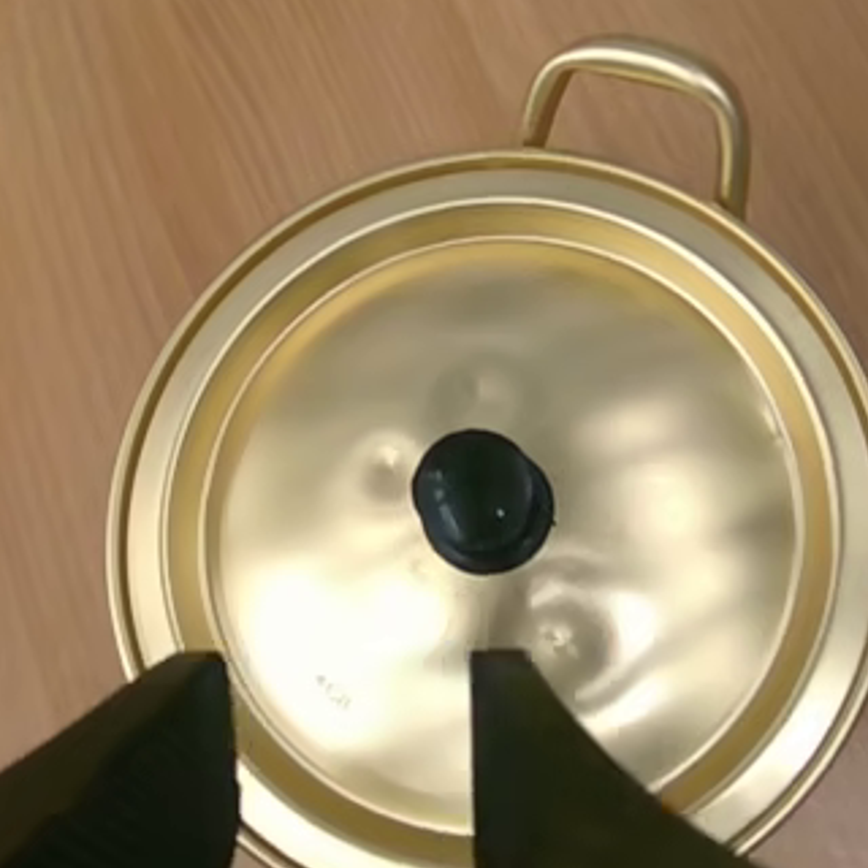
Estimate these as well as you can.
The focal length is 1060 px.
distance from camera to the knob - 8.0 inches
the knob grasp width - 1.2 inches
